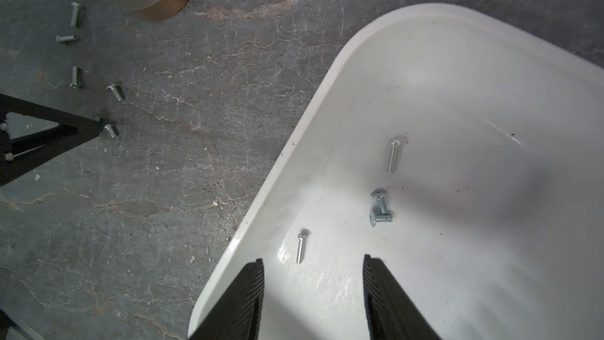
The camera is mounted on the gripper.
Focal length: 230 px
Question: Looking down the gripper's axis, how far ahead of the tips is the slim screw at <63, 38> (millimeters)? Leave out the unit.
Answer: 217

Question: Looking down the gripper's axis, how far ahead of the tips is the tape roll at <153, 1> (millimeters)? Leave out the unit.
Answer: 179

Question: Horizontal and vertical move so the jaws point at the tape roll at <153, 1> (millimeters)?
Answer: left: 149; up: 110

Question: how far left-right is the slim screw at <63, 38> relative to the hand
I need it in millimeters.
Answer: left: 286

